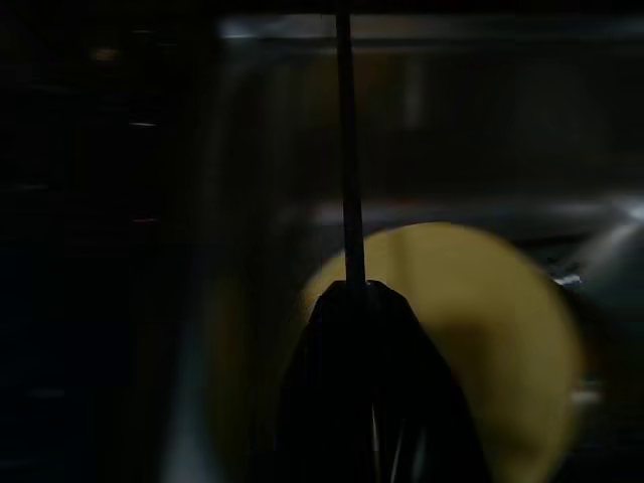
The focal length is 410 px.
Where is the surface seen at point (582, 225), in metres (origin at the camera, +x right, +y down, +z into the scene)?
(0.271, -0.010, 0.426)

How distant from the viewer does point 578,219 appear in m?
0.43

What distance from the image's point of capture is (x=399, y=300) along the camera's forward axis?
0.310 ft

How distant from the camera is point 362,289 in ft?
0.33

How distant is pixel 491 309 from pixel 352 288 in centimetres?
14.4

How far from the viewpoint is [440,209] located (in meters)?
0.41

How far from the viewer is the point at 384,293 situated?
98 millimetres

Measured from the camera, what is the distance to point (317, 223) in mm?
367

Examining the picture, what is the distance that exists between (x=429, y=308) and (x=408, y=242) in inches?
1.58

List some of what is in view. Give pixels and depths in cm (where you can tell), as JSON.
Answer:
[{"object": "yellow plate", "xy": [502, 333], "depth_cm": 21.3}, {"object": "thin dark chopstick", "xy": [347, 151]}]

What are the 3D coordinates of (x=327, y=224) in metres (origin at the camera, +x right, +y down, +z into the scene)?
(0.004, -0.010, 0.369)

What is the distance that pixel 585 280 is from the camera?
0.41m

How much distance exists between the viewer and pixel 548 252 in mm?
418
